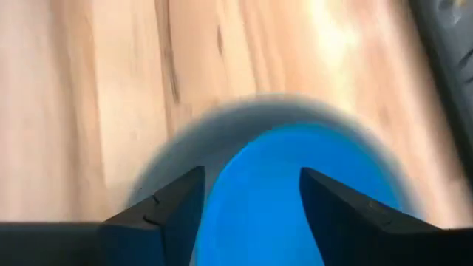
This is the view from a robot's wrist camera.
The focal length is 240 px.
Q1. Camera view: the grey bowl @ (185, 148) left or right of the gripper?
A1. Hmm, left.

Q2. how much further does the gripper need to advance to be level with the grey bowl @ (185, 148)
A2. I'd say 6.0 cm.

